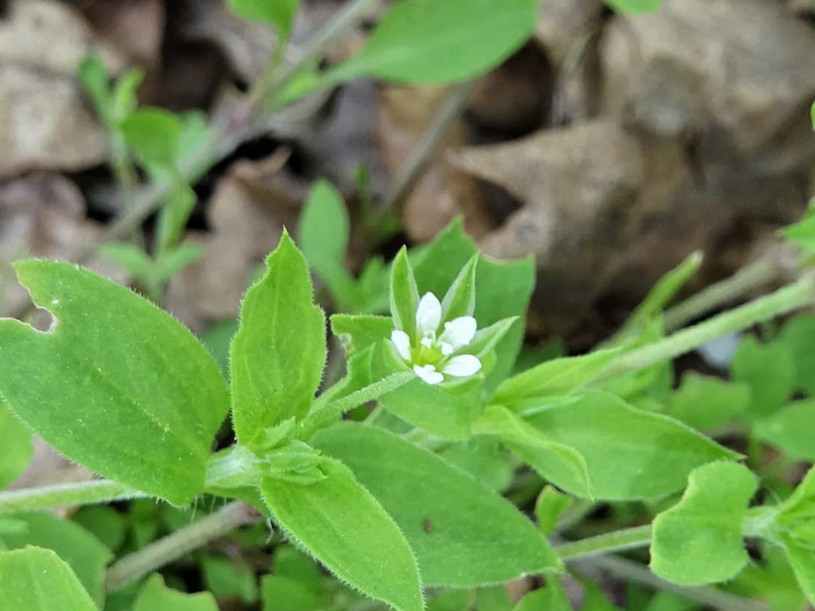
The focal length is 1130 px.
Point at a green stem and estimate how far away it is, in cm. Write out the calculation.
Position in the image: (714, 327)
Endpoints: (594, 379), (814, 285)
Span in the image = √((814 − 594)² + (379 − 285)²) = 239 px
Actual span ≈ 3.1 cm
Distance = focal length × actual span ÷ span in the image = 1130 × 3.1 ÷ 239 = 14.7 cm
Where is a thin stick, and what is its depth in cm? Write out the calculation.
Position in the image: (179, 544)
Endpoints: (103, 583), (251, 507)
Span in the image = √((251 − 103)² + (583 − 507)²) = 166 px
Actual span ≈ 2.1 cm
Distance = focal length × actual span ÷ span in the image = 1130 × 2.1 ÷ 166 = 14.3 cm
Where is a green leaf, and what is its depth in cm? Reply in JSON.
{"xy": [109, 381], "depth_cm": 11.3}
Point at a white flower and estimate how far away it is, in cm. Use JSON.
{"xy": [437, 344], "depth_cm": 10.9}
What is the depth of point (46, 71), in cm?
21.3
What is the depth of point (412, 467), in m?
0.12
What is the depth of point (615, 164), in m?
0.20
